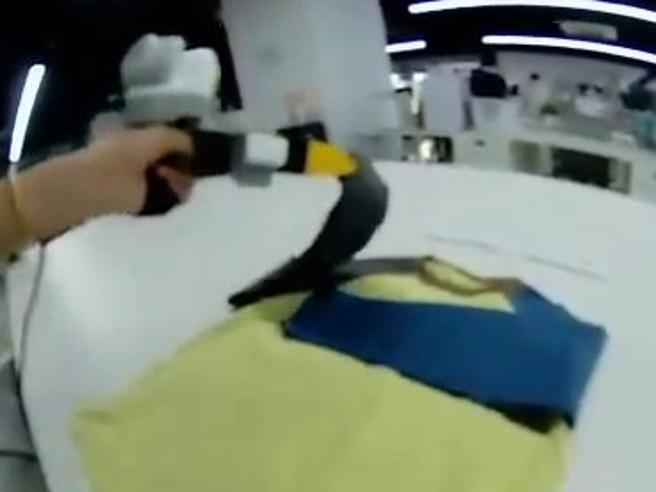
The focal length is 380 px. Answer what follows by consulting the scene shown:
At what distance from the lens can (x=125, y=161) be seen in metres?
0.224

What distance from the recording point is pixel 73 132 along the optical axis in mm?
3877

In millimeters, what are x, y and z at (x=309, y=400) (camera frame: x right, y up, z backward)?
(-14, -116, -267)

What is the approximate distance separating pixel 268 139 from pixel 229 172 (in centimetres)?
3.7

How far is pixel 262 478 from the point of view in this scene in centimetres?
20.3

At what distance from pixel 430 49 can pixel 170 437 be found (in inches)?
227.86

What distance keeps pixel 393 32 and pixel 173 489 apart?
5938mm

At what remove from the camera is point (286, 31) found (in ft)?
8.955

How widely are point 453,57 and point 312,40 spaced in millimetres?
3070

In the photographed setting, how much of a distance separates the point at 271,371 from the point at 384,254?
0.247 m

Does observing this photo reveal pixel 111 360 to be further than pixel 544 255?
No

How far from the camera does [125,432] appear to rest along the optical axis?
25.7 cm

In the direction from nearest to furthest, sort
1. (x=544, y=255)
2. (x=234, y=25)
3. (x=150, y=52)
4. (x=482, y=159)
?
(x=150, y=52) < (x=544, y=255) < (x=482, y=159) < (x=234, y=25)

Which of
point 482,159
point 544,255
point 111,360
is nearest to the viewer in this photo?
point 111,360

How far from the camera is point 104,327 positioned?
456 mm

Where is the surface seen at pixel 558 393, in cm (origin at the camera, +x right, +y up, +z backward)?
(17.1, -9.5, -22.1)

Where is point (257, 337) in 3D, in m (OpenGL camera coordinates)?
(-0.070, -0.090, -0.359)

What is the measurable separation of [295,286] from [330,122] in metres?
2.697

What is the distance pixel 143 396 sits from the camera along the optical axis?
0.300 m

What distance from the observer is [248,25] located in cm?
281.6

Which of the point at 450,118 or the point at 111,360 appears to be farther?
the point at 450,118

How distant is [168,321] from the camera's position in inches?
16.95

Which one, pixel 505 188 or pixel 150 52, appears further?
pixel 505 188
